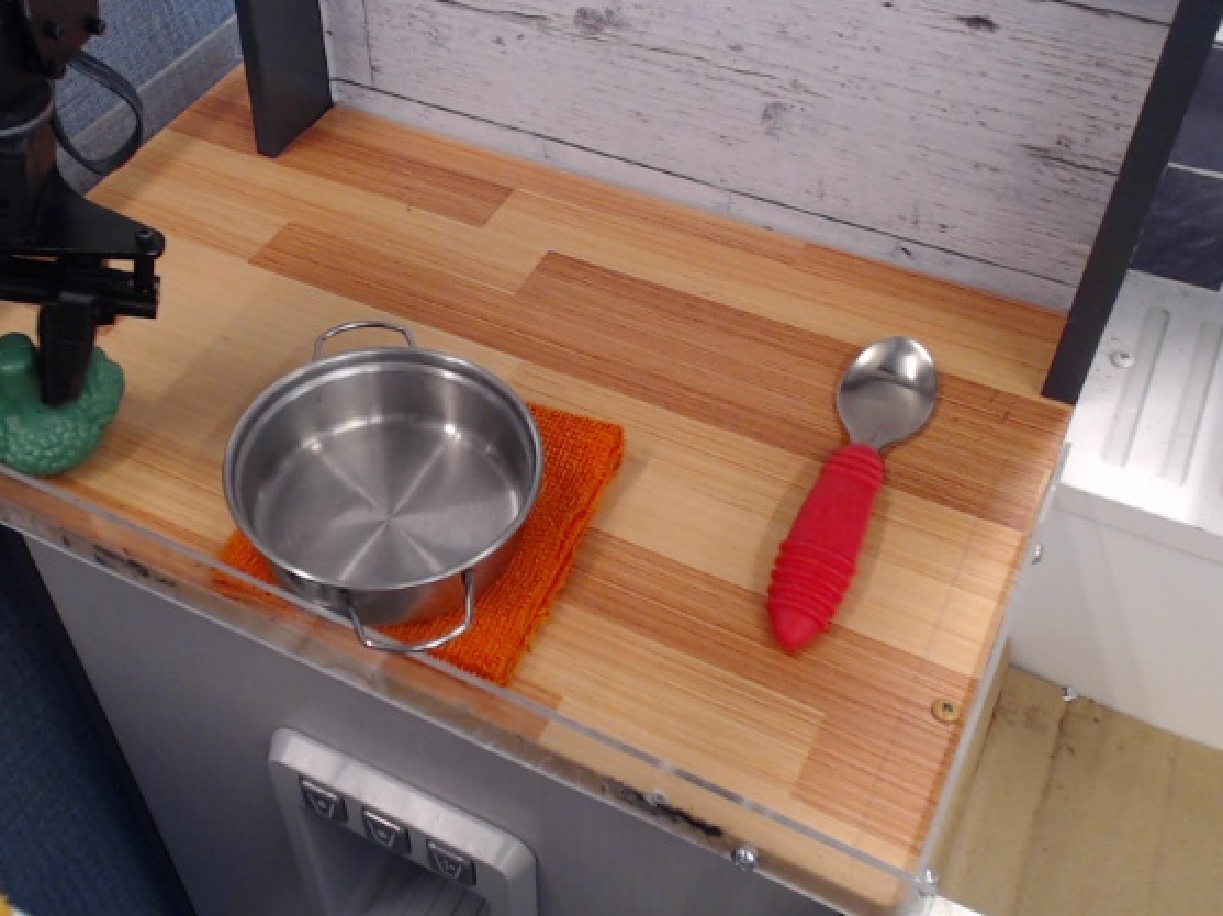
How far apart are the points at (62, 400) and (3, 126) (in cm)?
10.8
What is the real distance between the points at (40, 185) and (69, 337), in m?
0.05
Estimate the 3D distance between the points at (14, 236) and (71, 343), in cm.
4.1
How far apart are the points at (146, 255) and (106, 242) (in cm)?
1.2
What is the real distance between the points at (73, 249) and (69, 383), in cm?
5.3
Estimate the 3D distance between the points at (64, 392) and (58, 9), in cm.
13.2
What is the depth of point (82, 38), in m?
0.37
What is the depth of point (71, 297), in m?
0.41
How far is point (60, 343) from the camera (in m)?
0.42
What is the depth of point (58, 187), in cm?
41.5
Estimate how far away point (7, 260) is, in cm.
41.4
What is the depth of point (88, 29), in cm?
37.6
